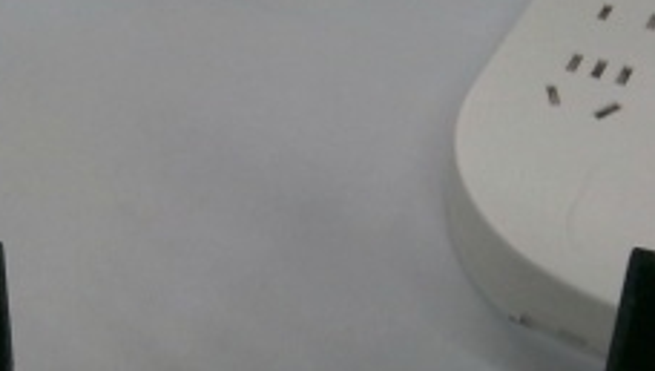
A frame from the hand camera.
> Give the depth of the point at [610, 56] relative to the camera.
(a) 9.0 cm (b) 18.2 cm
b
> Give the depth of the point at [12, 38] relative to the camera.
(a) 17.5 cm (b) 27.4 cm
b
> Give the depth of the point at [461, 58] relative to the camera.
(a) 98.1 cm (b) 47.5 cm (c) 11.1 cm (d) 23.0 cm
d
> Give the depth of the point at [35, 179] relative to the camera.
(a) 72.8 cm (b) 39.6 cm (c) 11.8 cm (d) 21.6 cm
d
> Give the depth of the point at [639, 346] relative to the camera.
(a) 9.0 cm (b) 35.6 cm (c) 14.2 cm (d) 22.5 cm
a
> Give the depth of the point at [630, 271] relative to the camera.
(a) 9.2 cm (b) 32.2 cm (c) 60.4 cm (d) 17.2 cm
a
